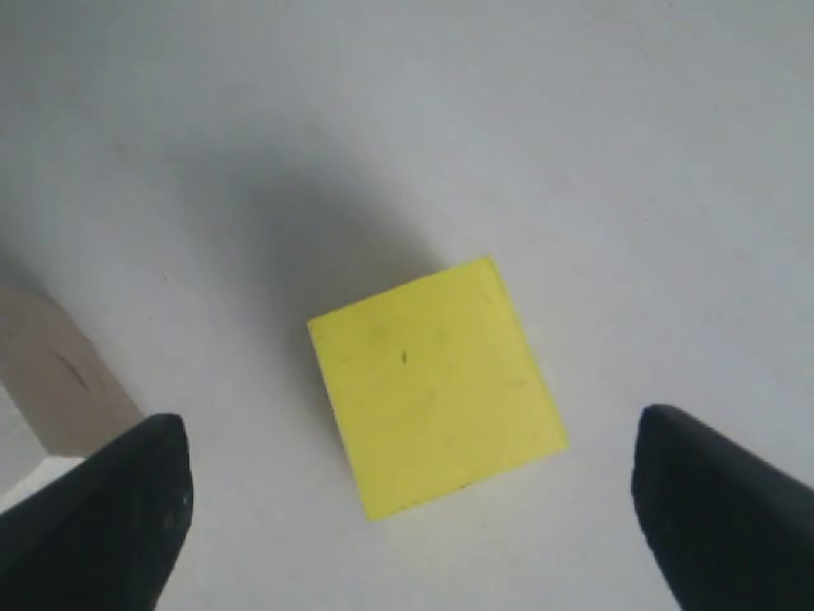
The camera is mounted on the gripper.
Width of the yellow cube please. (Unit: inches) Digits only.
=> 2.3
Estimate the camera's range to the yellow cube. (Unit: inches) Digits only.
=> 7.1
